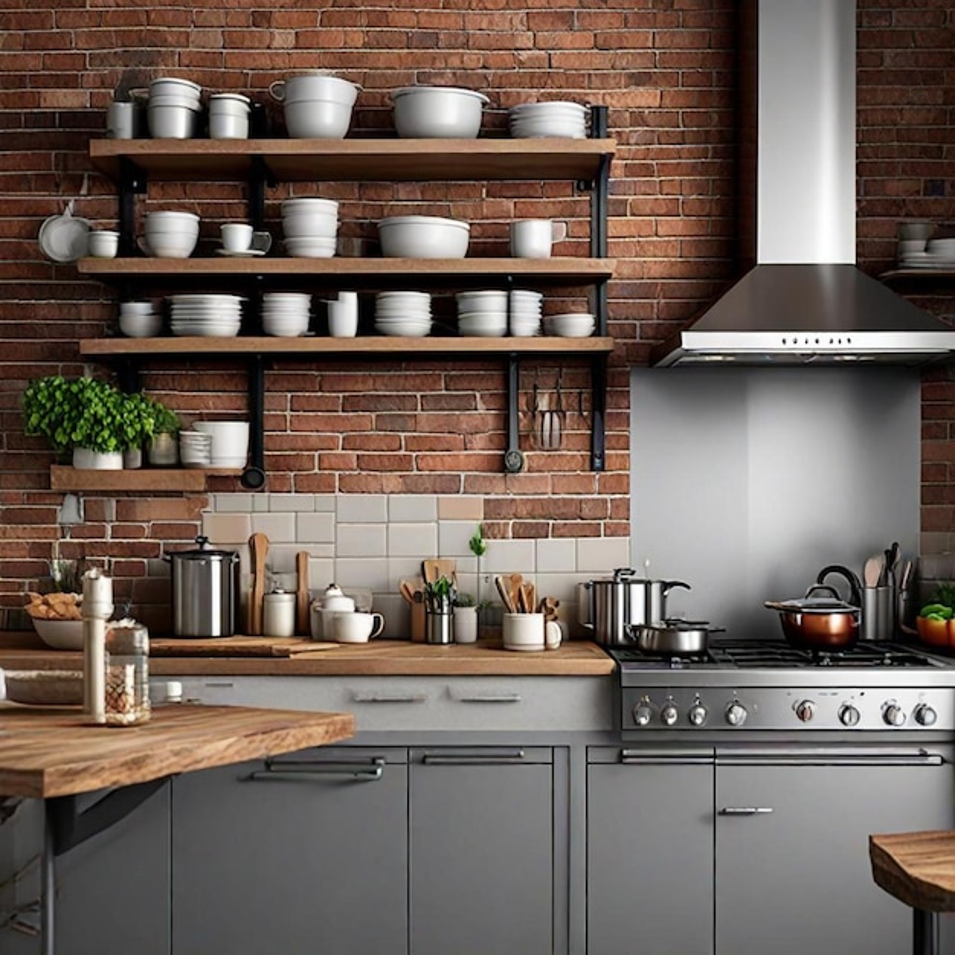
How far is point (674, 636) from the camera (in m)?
4.258
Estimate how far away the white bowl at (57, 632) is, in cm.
443.4
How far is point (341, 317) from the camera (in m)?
4.613
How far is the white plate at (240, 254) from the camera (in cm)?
460.2
